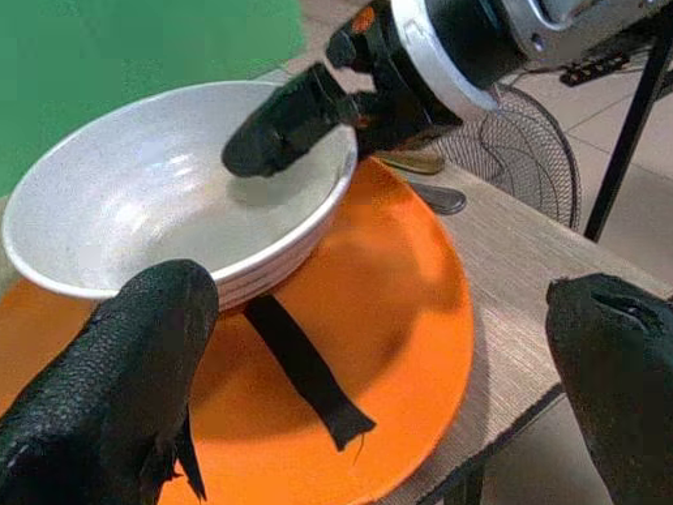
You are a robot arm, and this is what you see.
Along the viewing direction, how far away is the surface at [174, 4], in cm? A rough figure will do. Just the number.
38
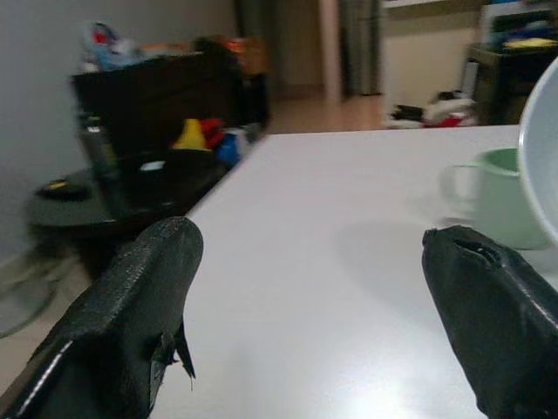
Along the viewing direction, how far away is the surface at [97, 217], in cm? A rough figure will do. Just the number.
105
